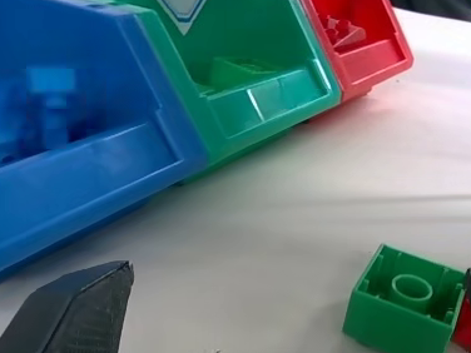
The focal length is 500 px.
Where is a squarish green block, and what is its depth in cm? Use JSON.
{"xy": [405, 306], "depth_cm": 16.6}
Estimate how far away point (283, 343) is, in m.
0.173
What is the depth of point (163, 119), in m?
0.200
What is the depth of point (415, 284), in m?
0.175
